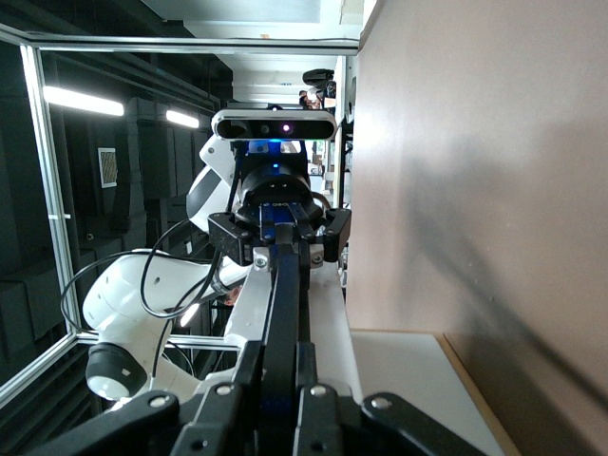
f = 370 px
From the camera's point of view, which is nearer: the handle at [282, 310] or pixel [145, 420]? pixel [145, 420]
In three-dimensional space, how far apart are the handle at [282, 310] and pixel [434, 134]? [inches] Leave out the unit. 14.0
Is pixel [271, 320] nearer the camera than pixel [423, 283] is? yes
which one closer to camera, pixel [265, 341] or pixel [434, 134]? pixel [265, 341]
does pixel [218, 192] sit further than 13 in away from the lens yes
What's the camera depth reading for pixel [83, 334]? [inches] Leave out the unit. 60.9
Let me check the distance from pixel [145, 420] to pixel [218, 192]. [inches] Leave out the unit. 14.3
